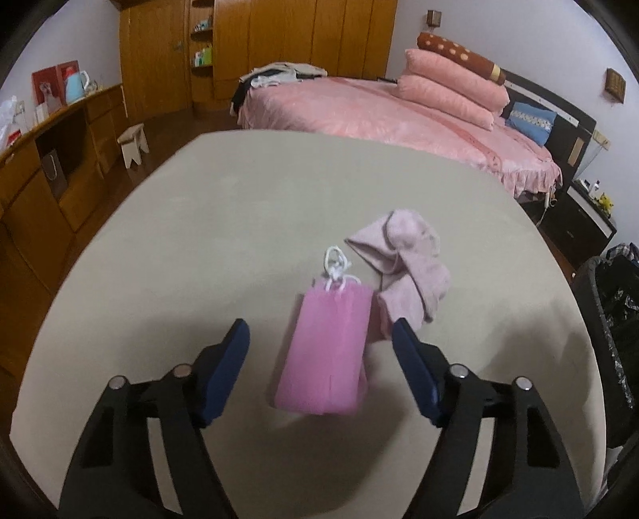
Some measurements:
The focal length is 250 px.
Estimate the camera's range to the surface at (144, 157). Reply in plain English.
The surface at (144, 157) sits about 146.1 centimeters away.
What depth would a depth sensor at the camera report for the surface at (229, 457)? Reply in plain English.
9.3 centimeters.
Is the surface at (311, 327) further away from the camera than the surface at (334, 394)?
yes
How far away from the viewer does the surface at (301, 433) sit? Reply in plain English.
Roughly 10.7 centimeters from the viewpoint.
how far between the surface at (229, 457) and the surface at (335, 379)
Reply in plain English.
Approximately 7.5 centimeters.
